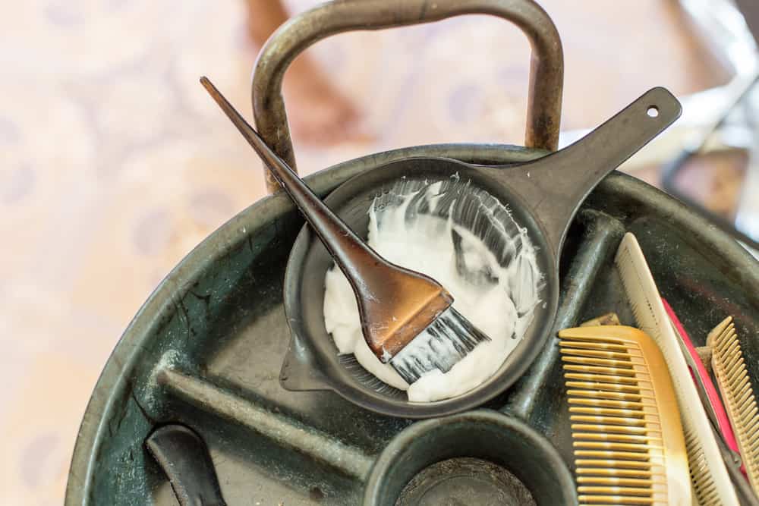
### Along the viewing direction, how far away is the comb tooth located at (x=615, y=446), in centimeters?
The camera is 54.7cm from the comb tooth located at (x=615, y=446).

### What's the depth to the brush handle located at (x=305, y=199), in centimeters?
Looks like 55.1cm.

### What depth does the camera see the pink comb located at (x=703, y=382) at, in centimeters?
54.5cm from the camera.

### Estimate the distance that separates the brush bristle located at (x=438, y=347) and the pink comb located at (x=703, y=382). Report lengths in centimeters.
My estimate is 12.3cm.

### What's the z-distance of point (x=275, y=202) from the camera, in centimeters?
Approximately 57.5cm.

